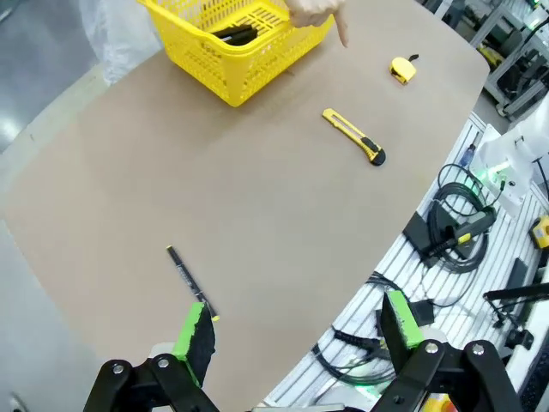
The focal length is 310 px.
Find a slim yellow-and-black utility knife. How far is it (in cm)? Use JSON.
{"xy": [374, 152], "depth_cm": 54.1}
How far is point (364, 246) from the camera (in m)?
0.502
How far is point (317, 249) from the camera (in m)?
0.491
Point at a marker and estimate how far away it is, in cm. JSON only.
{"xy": [180, 265], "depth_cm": 45.0}
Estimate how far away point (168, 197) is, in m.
0.482
